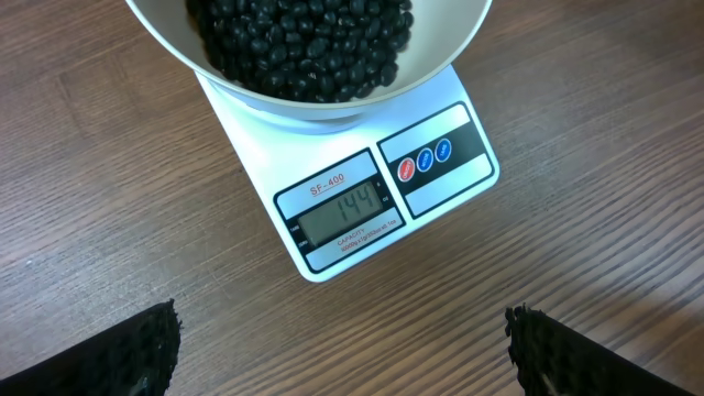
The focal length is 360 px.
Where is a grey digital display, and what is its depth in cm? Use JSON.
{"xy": [355, 205], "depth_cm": 22.5}
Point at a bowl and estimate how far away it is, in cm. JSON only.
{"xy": [448, 18], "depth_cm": 18.4}
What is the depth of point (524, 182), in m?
0.265
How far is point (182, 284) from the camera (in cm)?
22.4
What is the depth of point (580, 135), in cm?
27.6
